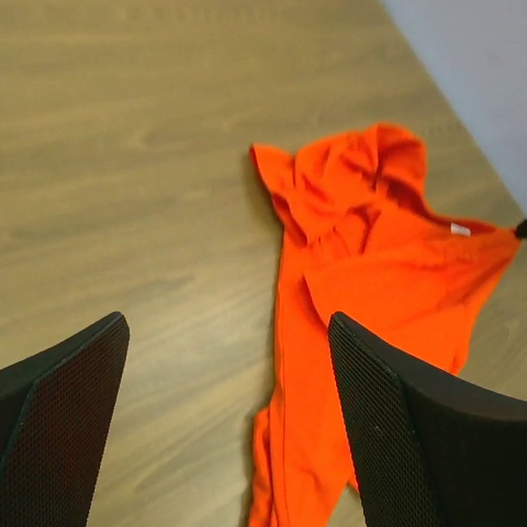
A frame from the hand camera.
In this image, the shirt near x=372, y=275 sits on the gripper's right.
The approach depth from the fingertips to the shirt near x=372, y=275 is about 21.0 cm.
